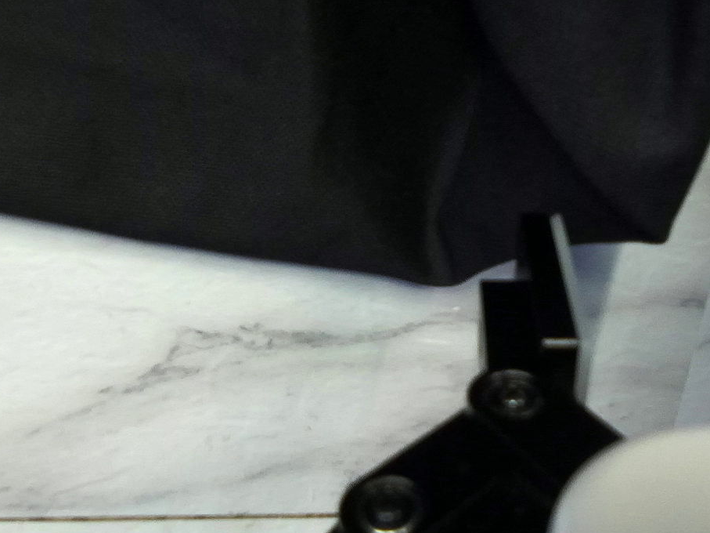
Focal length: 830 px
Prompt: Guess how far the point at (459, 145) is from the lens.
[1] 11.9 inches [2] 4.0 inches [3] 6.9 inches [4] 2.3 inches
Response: 3

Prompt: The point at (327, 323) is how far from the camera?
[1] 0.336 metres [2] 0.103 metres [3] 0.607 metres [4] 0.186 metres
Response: 4

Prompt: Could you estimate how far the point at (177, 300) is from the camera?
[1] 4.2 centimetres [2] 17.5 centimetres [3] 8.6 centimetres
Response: 2

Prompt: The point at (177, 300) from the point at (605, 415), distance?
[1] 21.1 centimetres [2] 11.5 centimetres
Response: 2

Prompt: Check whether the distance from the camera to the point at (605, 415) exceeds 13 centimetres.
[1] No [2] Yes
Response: 2

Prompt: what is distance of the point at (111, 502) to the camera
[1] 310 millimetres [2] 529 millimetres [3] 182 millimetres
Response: 3

